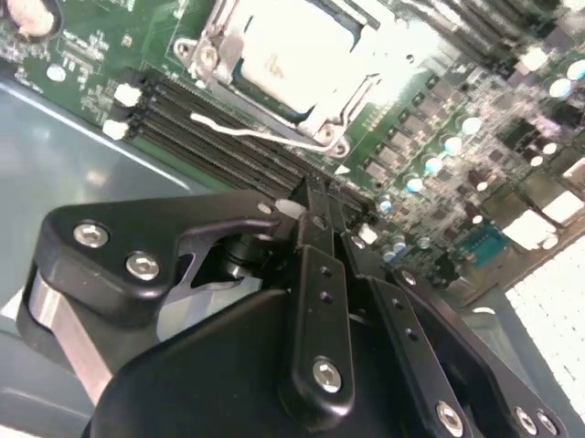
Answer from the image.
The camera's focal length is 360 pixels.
depth of point [25, 16]: 16.6 centimeters
depth of point [260, 380]: 6.4 centimeters
depth of point [244, 17]: 16.0 centimeters
depth of point [553, 206]: 18.0 centimeters
depth of point [274, 79]: 17.3 centimeters
